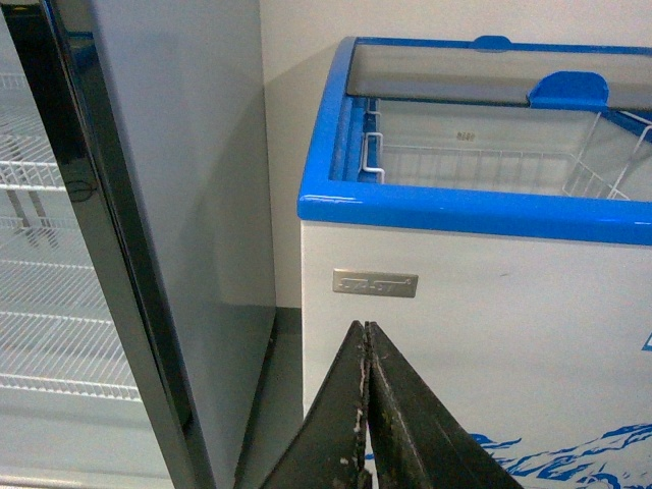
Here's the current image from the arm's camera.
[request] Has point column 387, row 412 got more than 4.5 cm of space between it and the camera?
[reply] Yep
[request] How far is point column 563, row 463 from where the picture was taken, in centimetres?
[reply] Approx. 45.8 cm
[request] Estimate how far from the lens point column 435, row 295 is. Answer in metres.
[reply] Approx. 0.347 m
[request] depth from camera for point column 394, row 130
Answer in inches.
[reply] Approx. 29.1 in
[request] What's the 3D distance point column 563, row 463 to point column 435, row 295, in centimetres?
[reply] Approx. 29.2 cm
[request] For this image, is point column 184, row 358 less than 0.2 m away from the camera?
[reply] Nope
